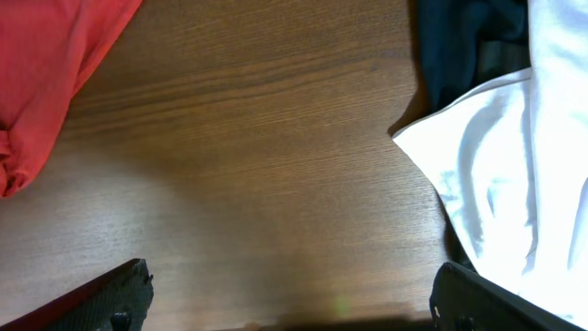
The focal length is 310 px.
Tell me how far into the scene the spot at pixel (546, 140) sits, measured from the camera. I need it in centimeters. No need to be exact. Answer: 22
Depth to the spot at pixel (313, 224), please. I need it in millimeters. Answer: 333
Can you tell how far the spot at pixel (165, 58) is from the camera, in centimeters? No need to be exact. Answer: 27
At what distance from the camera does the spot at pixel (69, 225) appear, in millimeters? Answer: 365
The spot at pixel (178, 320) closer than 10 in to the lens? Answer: No.
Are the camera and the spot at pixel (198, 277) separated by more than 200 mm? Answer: Yes.
